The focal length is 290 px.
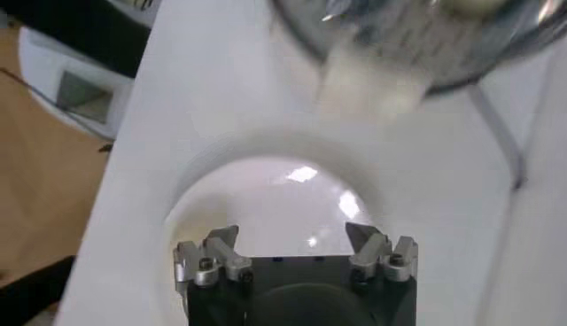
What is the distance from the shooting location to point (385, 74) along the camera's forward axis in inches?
9.57

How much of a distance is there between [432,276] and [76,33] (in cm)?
96.1

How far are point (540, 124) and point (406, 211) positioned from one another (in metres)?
0.26

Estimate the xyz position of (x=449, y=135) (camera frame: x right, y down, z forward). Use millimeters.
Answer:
(255, -48, 457)

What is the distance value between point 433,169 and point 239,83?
325 mm

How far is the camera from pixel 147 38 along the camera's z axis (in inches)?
36.21

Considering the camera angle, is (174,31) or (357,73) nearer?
(357,73)

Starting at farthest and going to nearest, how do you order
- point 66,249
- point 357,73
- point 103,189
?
point 66,249
point 103,189
point 357,73

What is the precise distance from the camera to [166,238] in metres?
0.40

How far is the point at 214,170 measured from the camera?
429mm

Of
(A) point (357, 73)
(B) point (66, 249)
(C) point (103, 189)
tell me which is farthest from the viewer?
(B) point (66, 249)

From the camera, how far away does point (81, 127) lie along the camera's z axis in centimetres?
94.3

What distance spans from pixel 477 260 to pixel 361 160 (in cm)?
24.2

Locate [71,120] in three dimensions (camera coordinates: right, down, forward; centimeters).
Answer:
(-69.4, -14.9, 93.7)

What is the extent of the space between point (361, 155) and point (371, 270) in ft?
1.02

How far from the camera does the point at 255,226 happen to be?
42.4 centimetres

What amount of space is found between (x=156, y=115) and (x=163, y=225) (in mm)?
159

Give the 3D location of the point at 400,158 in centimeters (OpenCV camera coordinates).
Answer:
(17.5, -1.3, 45.1)

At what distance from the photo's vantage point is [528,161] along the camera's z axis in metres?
0.46

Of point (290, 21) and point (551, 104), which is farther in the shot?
point (551, 104)

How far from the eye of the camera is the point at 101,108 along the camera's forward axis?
3.118 feet

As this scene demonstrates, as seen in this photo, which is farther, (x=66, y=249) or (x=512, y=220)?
(x=66, y=249)

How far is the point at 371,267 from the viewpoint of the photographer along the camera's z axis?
150mm
